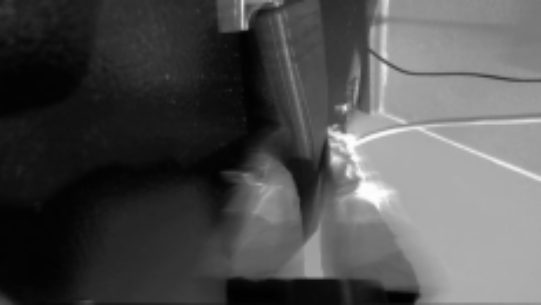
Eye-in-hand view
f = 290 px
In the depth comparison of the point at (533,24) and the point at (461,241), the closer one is the point at (533,24).
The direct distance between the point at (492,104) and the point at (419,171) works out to 14.2 cm.
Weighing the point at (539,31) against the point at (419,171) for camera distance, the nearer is the point at (539,31).
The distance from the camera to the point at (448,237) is 42.4 cm.
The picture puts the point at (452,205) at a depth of 43.9 cm.
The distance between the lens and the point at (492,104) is 39.1 cm.
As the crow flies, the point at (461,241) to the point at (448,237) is 1.7 cm.
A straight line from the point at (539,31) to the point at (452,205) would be 25.6 cm long.
